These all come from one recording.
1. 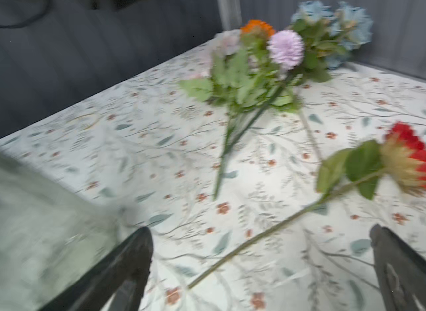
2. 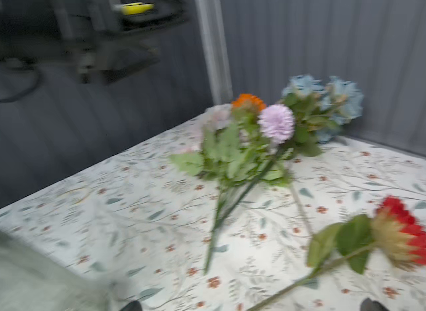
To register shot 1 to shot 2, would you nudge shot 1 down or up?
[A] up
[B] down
B
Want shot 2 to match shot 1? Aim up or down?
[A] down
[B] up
A
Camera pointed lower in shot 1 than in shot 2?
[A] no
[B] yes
B
